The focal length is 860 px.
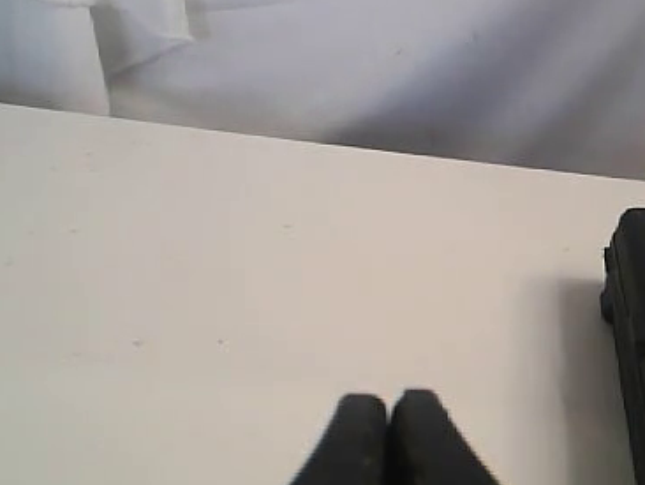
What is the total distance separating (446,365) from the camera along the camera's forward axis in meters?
0.45

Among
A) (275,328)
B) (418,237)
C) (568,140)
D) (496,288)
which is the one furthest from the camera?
(568,140)

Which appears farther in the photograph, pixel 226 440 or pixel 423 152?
pixel 423 152

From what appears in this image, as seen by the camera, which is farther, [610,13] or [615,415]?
[610,13]

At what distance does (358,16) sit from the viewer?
2.688ft

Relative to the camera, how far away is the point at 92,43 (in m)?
0.84

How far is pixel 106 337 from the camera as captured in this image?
46.3 cm

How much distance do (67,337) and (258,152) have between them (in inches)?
10.46

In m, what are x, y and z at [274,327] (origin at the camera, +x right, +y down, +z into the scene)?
(-0.026, 0.046, 0.476)

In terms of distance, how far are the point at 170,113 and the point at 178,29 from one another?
0.10m

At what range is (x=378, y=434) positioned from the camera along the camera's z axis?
0.330 feet

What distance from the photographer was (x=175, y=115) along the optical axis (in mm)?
900

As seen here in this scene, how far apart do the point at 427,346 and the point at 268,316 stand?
90mm

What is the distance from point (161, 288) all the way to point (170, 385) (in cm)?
8.9

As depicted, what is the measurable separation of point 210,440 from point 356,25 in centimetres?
52.3

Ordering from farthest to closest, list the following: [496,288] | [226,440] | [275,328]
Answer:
[496,288], [275,328], [226,440]

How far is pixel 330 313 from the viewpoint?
1.607 feet

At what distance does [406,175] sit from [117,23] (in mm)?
357

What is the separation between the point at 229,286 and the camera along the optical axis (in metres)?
0.51

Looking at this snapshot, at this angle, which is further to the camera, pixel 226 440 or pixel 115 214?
pixel 115 214

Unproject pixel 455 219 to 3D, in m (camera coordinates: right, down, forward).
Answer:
(0.093, -0.016, 0.598)

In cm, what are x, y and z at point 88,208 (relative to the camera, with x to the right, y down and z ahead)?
(-15.3, -2.2, 58.6)

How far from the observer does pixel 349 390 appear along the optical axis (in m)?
0.43
